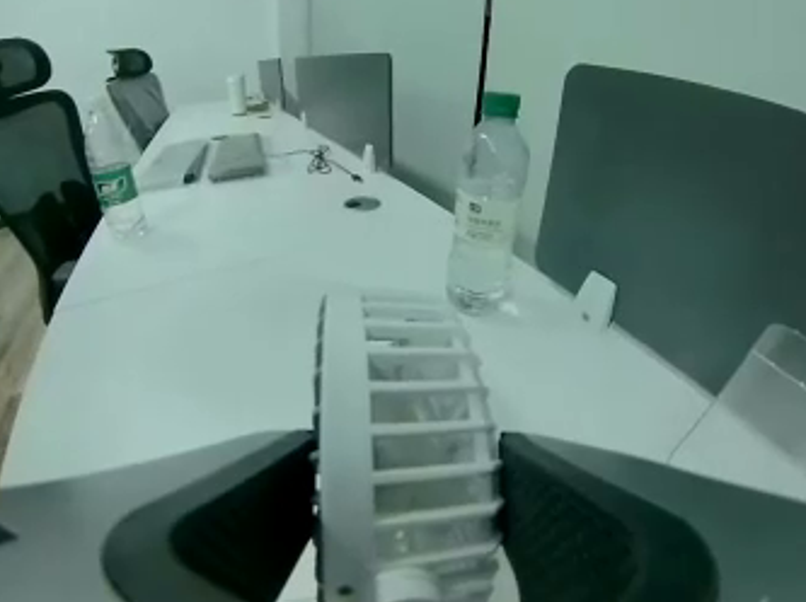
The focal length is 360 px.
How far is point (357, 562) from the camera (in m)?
0.064
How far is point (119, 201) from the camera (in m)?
0.481
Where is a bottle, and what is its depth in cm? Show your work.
Position in the image: (492, 182)
Edges: (456, 197), (515, 208)
Size in pixels = sqrt((515 - 456)^2 + (208 - 197)^2) = 60 px
Physical size: about 5.5 cm
Depth = focal length * physical size / size in pixels = 360 * 5.5 / 60 = 33.0 cm
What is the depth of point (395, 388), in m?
0.091
